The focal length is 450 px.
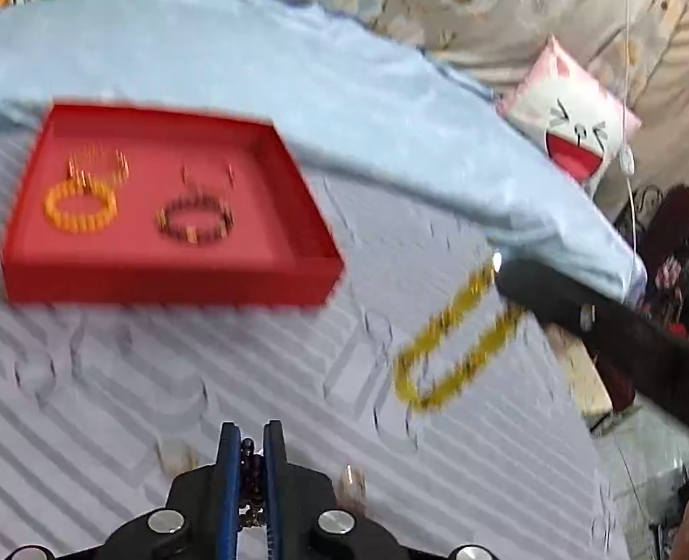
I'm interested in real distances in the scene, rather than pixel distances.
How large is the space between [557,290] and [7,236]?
0.966ft

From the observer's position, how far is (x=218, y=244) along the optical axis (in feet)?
1.198

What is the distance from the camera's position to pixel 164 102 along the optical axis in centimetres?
44.5

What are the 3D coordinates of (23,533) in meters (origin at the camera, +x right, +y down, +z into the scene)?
(-0.157, 0.128, 0.155)

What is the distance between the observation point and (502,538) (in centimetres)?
28.0

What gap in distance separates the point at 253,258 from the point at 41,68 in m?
0.373

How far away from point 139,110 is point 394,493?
0.420m

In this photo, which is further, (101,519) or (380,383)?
(380,383)

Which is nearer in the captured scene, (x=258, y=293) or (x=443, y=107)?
(x=258, y=293)

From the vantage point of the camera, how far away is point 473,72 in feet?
4.114

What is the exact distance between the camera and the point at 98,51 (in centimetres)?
48.8

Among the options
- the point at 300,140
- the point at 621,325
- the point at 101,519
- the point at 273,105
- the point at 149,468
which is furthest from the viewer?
the point at 273,105

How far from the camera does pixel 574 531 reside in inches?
12.36

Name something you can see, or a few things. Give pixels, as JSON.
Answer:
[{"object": "dark red bead necklace", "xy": [247, 487]}, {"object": "small ring", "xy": [349, 479]}]

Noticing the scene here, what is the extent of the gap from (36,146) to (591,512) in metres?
0.595

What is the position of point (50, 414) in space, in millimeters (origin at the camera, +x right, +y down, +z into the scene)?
(-166, 76, 206)

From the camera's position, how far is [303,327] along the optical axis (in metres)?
0.340

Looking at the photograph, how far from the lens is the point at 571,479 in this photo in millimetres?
354
